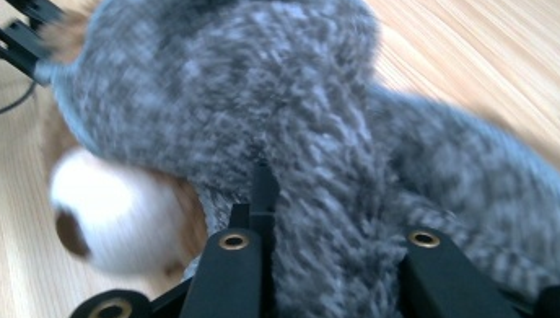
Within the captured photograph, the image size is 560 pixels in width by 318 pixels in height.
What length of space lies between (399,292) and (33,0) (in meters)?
0.191

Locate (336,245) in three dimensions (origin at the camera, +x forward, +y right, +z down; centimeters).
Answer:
(6.9, 1.1, 1.7)

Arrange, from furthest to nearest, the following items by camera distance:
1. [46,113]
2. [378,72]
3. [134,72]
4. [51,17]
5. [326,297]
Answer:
1. [378,72]
2. [46,113]
3. [51,17]
4. [134,72]
5. [326,297]

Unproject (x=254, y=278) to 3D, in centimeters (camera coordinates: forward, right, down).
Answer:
(6.3, -0.5, 2.1)

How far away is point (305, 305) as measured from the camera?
65 millimetres

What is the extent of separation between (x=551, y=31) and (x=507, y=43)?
58 millimetres

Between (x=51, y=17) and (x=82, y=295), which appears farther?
(x=82, y=295)

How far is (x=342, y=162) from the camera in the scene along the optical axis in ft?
0.243

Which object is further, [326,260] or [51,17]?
[51,17]

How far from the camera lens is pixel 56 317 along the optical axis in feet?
0.591

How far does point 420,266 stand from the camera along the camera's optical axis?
66 mm

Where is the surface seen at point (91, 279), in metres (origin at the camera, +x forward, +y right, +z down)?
(0.191, -0.103, 0.066)

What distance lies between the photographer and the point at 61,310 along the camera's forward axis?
18.2 centimetres

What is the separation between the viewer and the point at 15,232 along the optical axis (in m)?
0.200

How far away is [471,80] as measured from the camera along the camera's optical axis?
30.4 cm

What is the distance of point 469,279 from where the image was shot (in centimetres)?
6.2

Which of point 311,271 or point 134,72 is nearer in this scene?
point 311,271

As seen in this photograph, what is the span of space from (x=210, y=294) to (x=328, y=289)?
0.022 m

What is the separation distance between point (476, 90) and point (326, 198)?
11.14 inches

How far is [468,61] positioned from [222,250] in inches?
12.70

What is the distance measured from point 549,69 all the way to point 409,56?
0.436 ft

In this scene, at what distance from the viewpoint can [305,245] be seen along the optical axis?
7.0cm

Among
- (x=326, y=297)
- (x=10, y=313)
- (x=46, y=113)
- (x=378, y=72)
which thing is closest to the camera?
(x=326, y=297)
